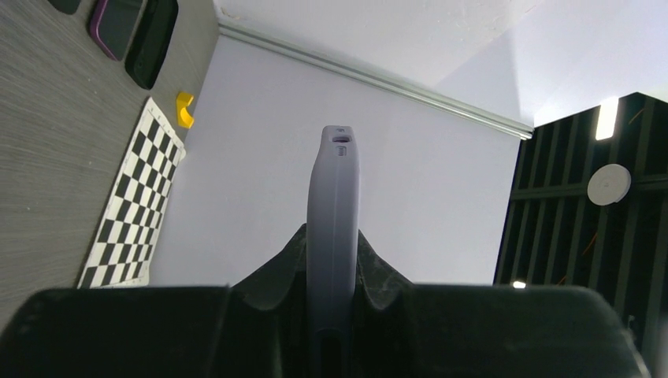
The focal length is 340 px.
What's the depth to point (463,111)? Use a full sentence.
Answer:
From the look of it, point (463,111) is 98.1 centimeters from the camera.
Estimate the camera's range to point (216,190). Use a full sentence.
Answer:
In camera coordinates, point (216,190) has a depth of 86.3 centimeters.
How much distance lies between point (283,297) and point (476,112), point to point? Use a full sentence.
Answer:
Measured point to point, point (283,297) and point (476,112) are 104.5 centimeters apart.
